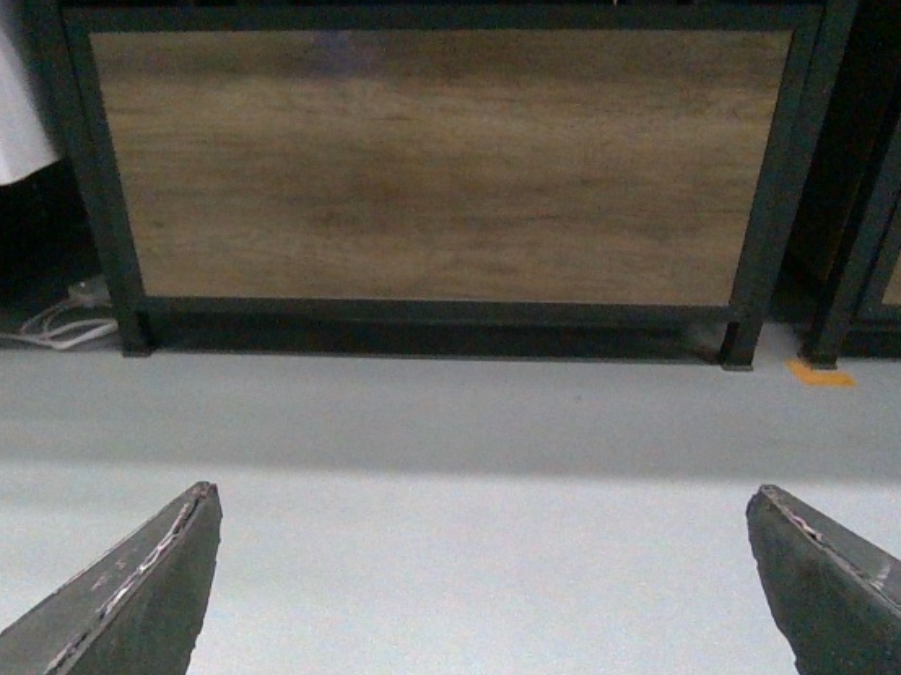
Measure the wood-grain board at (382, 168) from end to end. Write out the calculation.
Actual span ≈ 94.3 cm
Endpoints: (119, 168), (758, 168)
Span in pixels = 758 − 119 = 639 px
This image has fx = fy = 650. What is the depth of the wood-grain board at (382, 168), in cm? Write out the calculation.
Depth = focal length × actual span ÷ span in pixels = 650 × 94.3 ÷ 639 = 95.9 cm
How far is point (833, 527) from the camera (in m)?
0.087
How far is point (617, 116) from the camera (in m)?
0.893
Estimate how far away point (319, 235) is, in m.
1.017
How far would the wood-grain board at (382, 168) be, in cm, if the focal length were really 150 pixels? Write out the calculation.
Depth = focal length × actual span ÷ span in pixels = 150 × 94.3 ÷ 639 = 22.1 cm
